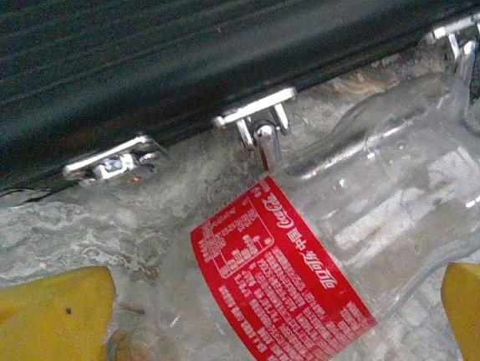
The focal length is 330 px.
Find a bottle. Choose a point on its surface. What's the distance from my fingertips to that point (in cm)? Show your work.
Where the fingertips would meet: at (276, 284), depth ~ 9.3 cm
Bottle: at (287, 276), depth ~ 8.4 cm
Ahead = object depth - fingertip depth = 8.4 - 9.3 = -0.9 cm
Right of the fingertips ~ 0.3 cm
Down from the fingertips ~ -0.5 cm
Straight-line distance = sqrt(ahead**2 + right**2 + down**2) = sqrt((-0.9)**2 + 0.3**2 + (-0.5)**2) = 1.1 cm
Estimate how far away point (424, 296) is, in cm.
15.6
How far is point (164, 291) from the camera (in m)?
0.14
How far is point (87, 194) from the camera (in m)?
0.14
